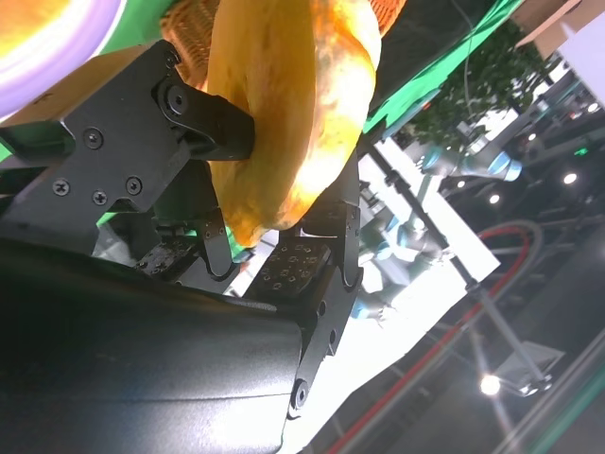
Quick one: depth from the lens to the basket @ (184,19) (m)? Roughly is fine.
0.29 m

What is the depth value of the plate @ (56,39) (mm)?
232 mm

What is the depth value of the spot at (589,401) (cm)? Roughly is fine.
229 cm

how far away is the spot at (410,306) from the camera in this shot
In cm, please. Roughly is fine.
197 cm

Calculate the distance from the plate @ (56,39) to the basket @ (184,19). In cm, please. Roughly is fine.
10 cm

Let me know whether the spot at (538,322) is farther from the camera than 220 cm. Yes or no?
yes

